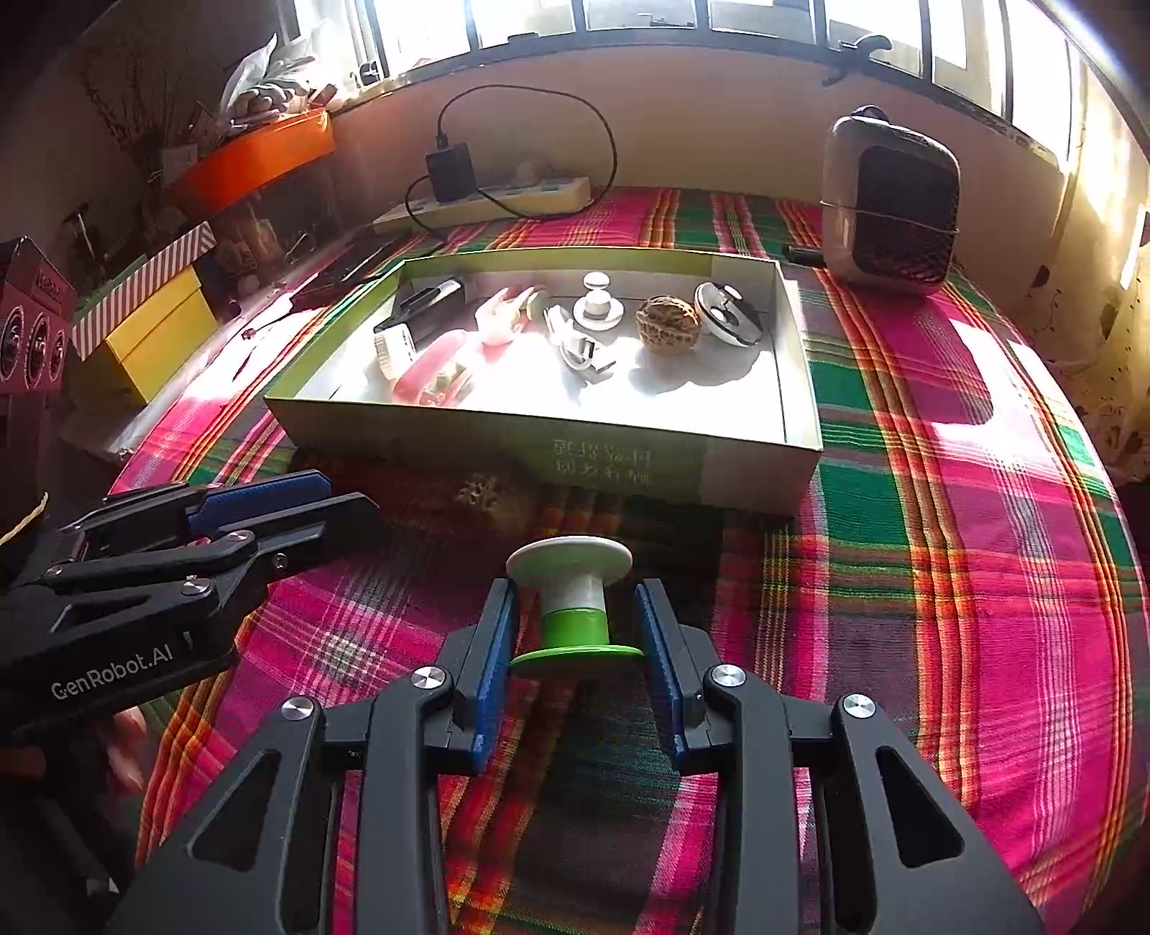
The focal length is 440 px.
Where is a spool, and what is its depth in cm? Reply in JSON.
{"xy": [572, 565], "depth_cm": 10.9}
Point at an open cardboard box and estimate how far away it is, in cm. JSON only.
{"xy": [504, 432], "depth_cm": 15.1}
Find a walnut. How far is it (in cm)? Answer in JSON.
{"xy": [667, 324], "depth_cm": 19.6}
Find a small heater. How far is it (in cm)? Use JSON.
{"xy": [892, 209], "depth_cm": 19.8}
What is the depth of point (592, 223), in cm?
36.5
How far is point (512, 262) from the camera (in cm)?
24.9
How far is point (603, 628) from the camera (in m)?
0.104
